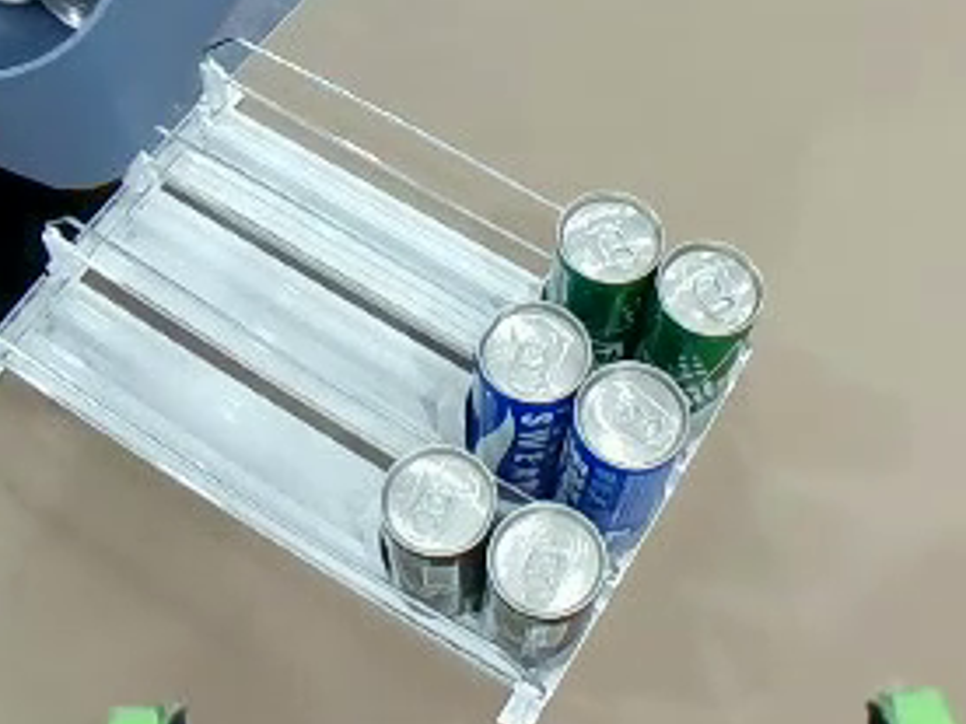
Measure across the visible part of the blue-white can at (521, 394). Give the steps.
True size ≈ 4.5 cm
Endpoints: (473, 380), (570, 408)
Size in the image = √((570 − 473)² + (408 − 380)²) = 101 px
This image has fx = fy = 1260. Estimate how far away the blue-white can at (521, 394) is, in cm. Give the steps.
Distance = focal length × true size / size in the image = 1260 × 4.5 / 101 = 56.1 cm
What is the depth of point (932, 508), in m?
0.696
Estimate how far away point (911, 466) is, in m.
0.706
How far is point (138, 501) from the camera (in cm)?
66.0
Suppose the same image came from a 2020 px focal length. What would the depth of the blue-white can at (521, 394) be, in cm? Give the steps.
Distance = focal length × true size / size in the image = 2020 × 4.5 / 101 = 90.0 cm
